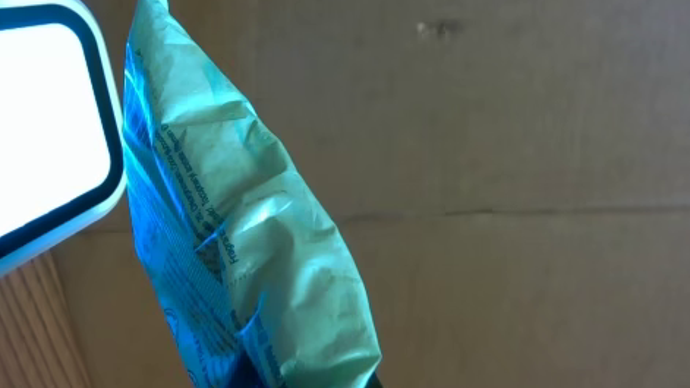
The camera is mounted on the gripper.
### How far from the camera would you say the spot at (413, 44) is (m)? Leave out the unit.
0.239

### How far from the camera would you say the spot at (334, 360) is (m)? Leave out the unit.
0.070

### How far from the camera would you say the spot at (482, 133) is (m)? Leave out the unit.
0.254

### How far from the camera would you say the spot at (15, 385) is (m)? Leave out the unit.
0.230

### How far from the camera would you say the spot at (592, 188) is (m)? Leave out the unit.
0.262

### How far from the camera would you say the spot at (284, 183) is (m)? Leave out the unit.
0.083

